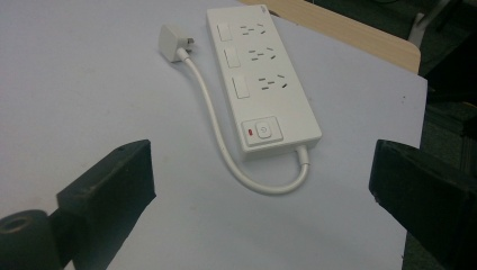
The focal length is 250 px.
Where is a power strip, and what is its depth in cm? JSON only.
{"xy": [277, 126], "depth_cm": 25.1}
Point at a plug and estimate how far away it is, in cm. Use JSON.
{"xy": [174, 39], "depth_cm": 28.5}
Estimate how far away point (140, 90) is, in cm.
28.9
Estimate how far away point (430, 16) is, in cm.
122.0
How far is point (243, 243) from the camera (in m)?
0.222
